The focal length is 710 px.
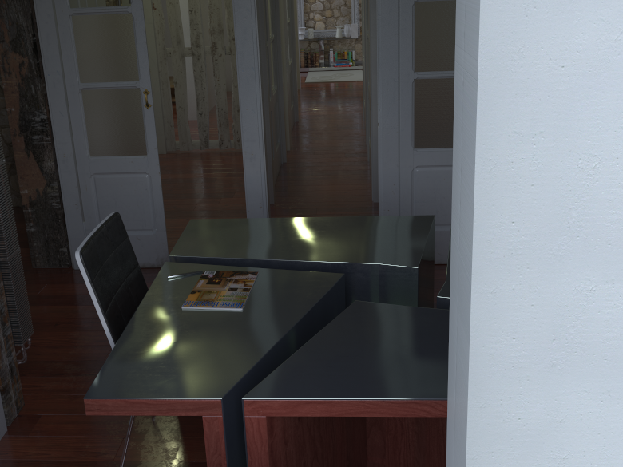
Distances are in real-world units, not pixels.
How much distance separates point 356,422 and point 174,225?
2.96 m

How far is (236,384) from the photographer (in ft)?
6.82

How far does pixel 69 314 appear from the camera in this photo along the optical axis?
3943mm

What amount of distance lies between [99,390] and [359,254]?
123cm

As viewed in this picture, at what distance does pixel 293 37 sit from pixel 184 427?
5.83m

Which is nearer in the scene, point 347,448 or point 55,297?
point 347,448

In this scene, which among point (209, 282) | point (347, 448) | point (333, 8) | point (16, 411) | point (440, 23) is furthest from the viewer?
point (333, 8)

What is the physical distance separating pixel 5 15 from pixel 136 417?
2453mm

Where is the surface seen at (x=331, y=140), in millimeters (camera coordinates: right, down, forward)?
(214, -972, 7374)

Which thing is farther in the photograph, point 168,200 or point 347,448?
point 168,200

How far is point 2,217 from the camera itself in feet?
9.38

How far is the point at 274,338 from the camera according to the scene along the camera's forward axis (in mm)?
2304

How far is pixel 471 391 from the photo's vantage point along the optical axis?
1.35 m

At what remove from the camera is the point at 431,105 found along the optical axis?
13.3 ft

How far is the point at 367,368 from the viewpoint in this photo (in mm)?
2127

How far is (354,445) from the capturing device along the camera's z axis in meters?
2.58

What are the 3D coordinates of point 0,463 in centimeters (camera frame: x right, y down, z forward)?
(-121, 89, 280)

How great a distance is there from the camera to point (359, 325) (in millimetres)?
2369

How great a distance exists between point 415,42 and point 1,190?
2.31m

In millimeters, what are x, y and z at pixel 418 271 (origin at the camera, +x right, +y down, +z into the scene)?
(414, 147, 2780)

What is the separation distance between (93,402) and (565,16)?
1610mm

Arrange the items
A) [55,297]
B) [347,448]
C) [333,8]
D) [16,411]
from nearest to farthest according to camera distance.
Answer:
1. [347,448]
2. [16,411]
3. [55,297]
4. [333,8]
